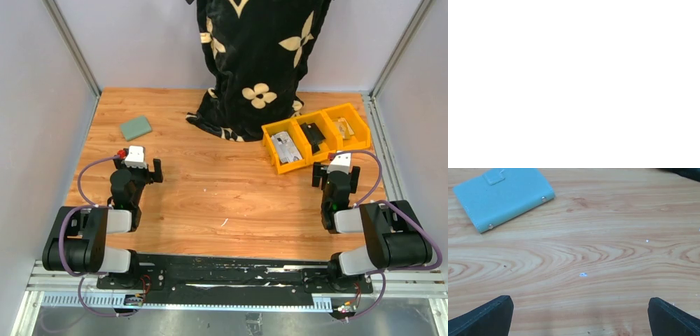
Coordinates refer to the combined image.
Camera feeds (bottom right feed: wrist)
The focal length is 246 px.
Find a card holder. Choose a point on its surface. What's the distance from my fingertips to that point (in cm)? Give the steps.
Where the fingertips would meet: pixel (577, 300), depth: about 14.9 cm
Card holder: pixel (503, 193), depth: about 29.6 cm
Forward = object depth - fingertip depth = 29.6 - 14.9 = 14.7 cm
Right of the fingertips: about -9.0 cm
Down from the fingertips: about -11.1 cm
Straight-line distance = sqrt(forward^2 + right^2 + down^2) = sqrt(14.7^2 + (-9.0)^2 + (-11.1)^2) = 20.5 cm
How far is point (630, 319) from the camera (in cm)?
22.5
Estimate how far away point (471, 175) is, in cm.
35.3
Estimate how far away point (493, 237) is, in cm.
28.9
